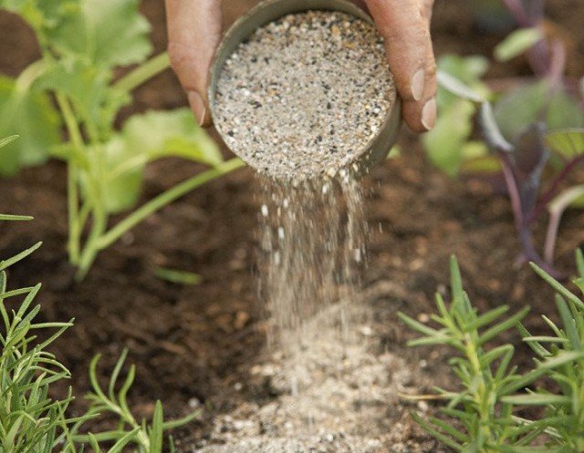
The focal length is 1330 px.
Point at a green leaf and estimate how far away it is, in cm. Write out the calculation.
Location: (150, 149)
Edge pixels: (104, 183), (196, 124)
Apparent span = sqrt((196 - 104)^2 + (183 - 124)^2) = 109 px
Physical span ≈ 5.2 cm
Depth = focal length * physical span / apparent span = 1330 * 5.2 / 109 = 63.4 cm
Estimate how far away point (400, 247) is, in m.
0.639
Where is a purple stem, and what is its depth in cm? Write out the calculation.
Location: (523, 220)
Edge pixels: (499, 152), (554, 277)
Apparent span = sqrt((554 - 499)^2 + (277 - 152)^2) = 137 px
Physical span ≈ 6.3 cm
Depth = focal length * physical span / apparent span = 1330 * 6.3 / 137 = 61.2 cm
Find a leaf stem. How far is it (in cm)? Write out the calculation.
Location: (72, 178)
Edge pixels: (63, 94), (76, 263)
Apparent span = sqrt((76 - 63)^2 + (263 - 94)^2) = 169 px
Physical span ≈ 7.8 cm
Depth = focal length * physical span / apparent span = 1330 * 7.8 / 169 = 61.4 cm
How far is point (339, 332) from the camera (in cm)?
57.9
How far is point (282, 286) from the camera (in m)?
0.586
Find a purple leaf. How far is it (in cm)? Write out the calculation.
Location: (529, 165)
Edge pixels: (525, 217), (535, 124)
Apparent span = sqrt((535 - 525)^2 + (217 - 124)^2) = 94 px
Physical span ≈ 4.2 cm
Depth = focal length * physical span / apparent span = 1330 * 4.2 / 94 = 59.4 cm
